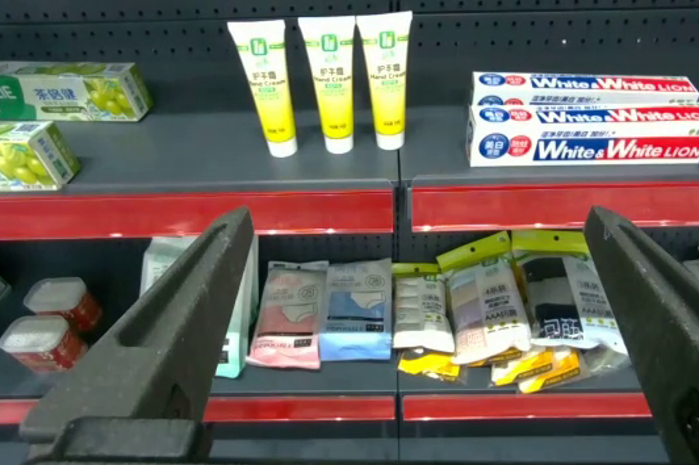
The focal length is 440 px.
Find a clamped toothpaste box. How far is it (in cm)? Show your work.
Pixel: (530, 135)
Edge pixels: (594, 106), (594, 163)
Span in the image = 163 - 106 = 57 px
Physical span ≈ 5.0 cm
Distance = focal length · physical span / span in the image = 440 · 5.0 / 57 = 38.6 cm
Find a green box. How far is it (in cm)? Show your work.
Pixel: (15, 91)
Edge pixels: (58, 64), (58, 120)
Span in the image = 120 - 64 = 56 px
Physical span ≈ 6.2 cm
Distance = focal length · physical span / span in the image = 440 · 6.2 / 56 = 48.7 cm
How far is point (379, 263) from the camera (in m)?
0.821
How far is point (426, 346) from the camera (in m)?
0.701
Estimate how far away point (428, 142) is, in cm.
43.2
